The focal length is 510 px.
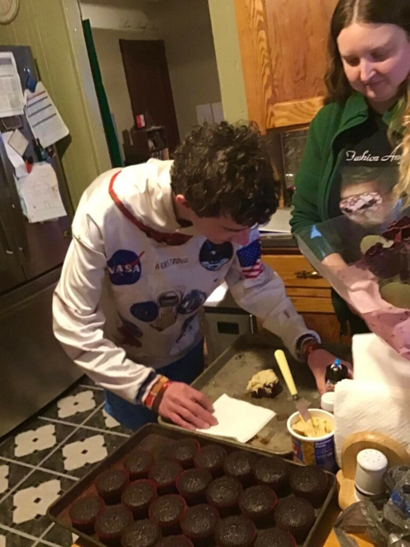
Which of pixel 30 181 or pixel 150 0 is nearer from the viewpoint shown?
pixel 30 181

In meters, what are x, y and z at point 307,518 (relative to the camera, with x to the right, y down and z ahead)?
(0.15, 0.35, 0.74)

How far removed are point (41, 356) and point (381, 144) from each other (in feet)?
6.62

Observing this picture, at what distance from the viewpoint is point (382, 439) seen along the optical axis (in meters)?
0.73

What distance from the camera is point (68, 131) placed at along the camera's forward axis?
268 cm

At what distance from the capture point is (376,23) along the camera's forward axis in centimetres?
103

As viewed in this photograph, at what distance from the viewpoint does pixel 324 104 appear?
1310mm

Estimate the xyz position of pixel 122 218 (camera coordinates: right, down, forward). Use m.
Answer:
(-0.18, -0.12, 1.12)

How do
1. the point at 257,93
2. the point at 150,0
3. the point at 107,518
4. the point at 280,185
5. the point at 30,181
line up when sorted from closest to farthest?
the point at 107,518
the point at 280,185
the point at 257,93
the point at 30,181
the point at 150,0

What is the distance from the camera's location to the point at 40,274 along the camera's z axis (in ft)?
8.46

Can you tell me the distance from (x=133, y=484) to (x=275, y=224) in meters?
1.54

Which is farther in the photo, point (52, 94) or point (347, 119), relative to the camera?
point (52, 94)

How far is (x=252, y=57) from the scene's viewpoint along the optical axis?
2031 millimetres

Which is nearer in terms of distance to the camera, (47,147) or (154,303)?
(154,303)

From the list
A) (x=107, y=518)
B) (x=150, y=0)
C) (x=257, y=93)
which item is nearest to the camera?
(x=107, y=518)

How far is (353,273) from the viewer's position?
2.38ft

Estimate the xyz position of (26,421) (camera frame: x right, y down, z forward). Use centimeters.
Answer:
(-89, 74, 257)

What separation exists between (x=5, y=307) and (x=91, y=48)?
1402 mm

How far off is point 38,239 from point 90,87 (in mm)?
832

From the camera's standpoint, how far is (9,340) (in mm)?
2441

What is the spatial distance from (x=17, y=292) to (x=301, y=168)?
1.65 m

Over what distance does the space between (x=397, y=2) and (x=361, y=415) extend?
2.66ft

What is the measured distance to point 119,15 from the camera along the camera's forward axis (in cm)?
374
